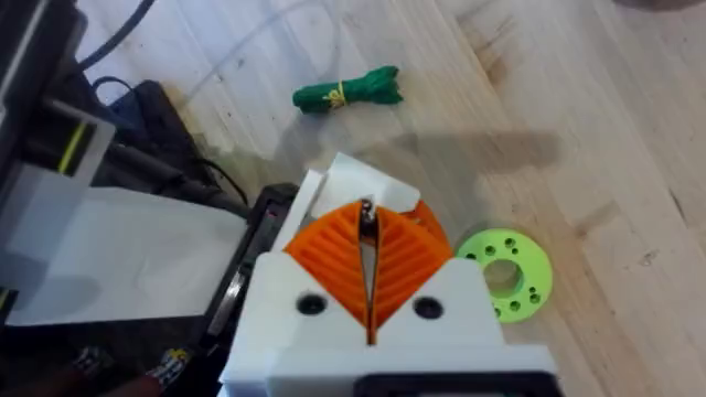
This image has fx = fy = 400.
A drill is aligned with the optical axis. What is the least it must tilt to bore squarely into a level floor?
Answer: about 12 deg
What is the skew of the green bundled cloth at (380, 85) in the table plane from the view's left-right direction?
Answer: about 10 deg
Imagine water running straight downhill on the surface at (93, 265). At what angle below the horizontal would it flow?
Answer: about 66 deg
